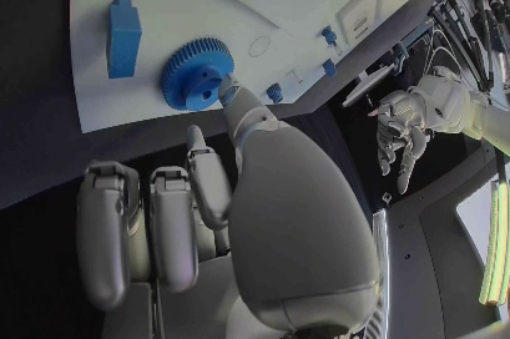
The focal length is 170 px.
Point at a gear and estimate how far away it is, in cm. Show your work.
Pixel: (195, 75)
Endpoints: (175, 109), (215, 38)
Size in pixels = sqrt((215 - 175)^2 + (109 - 38)^2) = 81 px
Real size: about 5.4 cm
Depth = focal length * real size / size in pixels = 170 * 5.4 / 81 = 11.3 cm
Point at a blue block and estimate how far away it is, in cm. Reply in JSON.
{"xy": [124, 36], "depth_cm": 4.8}
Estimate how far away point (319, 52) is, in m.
0.220
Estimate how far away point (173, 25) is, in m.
0.083
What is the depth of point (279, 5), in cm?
9.6
